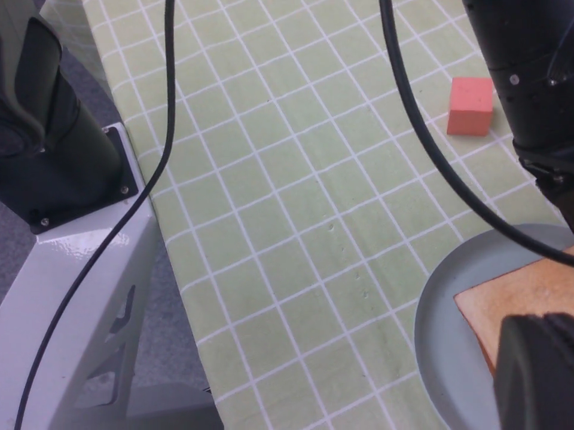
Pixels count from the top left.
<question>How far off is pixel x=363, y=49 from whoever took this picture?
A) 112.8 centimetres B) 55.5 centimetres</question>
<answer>B</answer>
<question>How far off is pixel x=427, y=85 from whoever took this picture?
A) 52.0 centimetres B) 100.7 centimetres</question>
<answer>A</answer>
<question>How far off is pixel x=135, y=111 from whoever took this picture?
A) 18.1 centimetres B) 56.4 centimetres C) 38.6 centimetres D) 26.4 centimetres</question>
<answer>B</answer>
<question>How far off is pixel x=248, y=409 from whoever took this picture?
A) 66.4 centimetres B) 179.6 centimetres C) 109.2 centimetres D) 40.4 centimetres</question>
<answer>D</answer>
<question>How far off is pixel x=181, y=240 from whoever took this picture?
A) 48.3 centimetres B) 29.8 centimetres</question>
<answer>A</answer>
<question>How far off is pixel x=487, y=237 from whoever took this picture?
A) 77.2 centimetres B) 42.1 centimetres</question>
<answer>B</answer>
